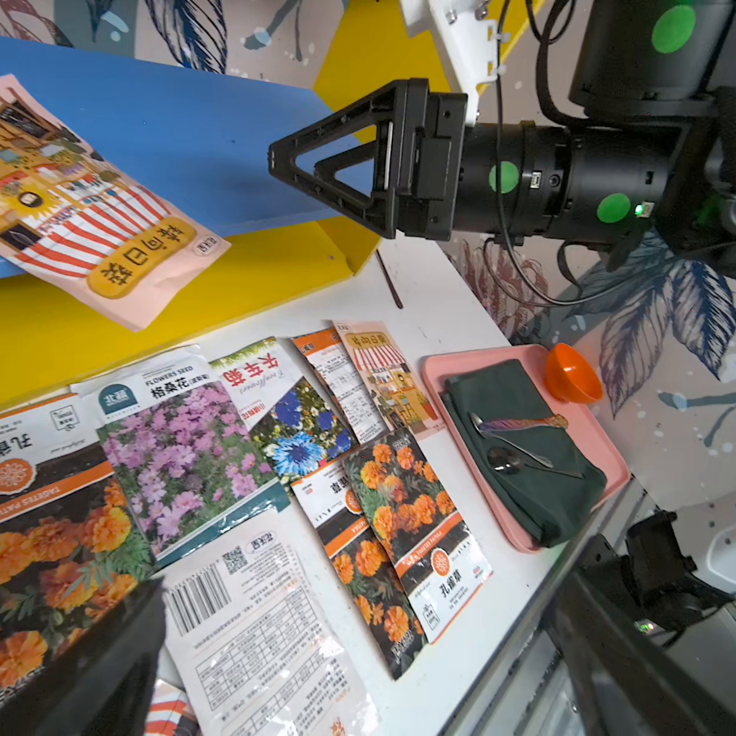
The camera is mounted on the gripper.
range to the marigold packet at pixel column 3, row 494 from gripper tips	30 centimeters
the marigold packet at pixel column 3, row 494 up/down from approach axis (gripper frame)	11 centimeters down
